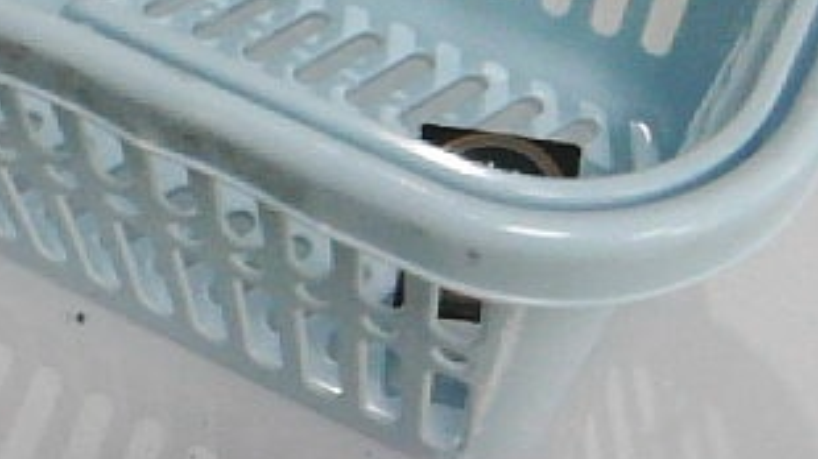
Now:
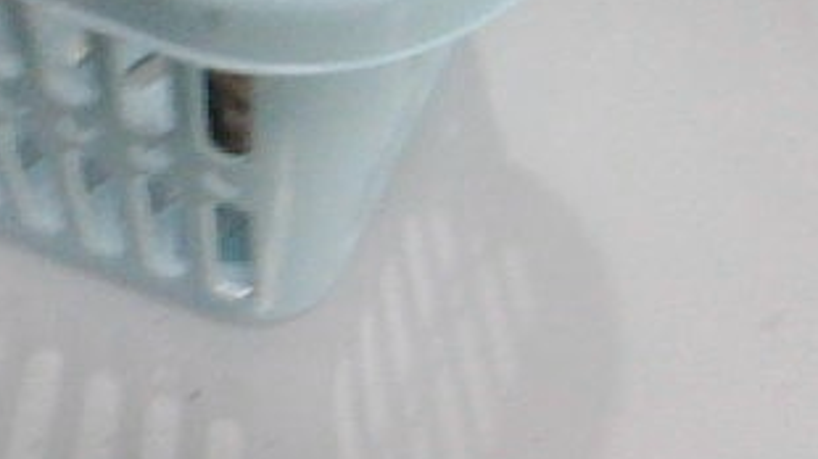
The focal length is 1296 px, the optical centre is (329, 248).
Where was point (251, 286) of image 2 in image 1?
[462, 438]
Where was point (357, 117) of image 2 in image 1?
[584, 313]
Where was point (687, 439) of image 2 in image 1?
out of view
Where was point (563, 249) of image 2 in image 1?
[765, 408]
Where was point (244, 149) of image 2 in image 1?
[467, 324]
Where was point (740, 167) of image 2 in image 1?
out of view
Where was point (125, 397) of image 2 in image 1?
out of view
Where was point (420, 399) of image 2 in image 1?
out of view
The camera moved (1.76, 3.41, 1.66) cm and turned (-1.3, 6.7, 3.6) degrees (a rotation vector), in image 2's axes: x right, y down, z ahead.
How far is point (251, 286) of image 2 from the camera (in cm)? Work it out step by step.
Match in image 1: (462, 438)
Lens distortion: small
Corrected for the turn = (462, 438) rotated by (1.3, -6.7, -3.6) degrees = (321, 403)
Disparity in y = 403 − 286 = 117 px
Pixels from centre = 403 − 248 = 155 px
Depth = (focal length × move down − pixels from centre × move ahead) ÷ disparity = (1296 × 3.41 − 155 × 1.66) ÷ 117 = (4419.36 − 257.3) ÷ 117 = 4162.06 ÷ 117 = 35.6 cm
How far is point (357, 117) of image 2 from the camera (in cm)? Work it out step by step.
Match in image 1: (584, 313)
Lens distortion: small
Corrected for the turn = (584, 313) rotated by (1.3, -6.7, -3.6) degrees = (432, 272)
Disparity in y = 272 − 117 = 155 px
Pixels from centre = 272 − 248 = 24 px
Depth = (focal length × move down − pixels from centre × move ahead) ÷ disparity = (1296 × 3.41 − 24 × 1.66) ÷ 155 = (4419.36 − 39.84) ÷ 155 = 4379.52 ÷ 155 = 28.3 cm
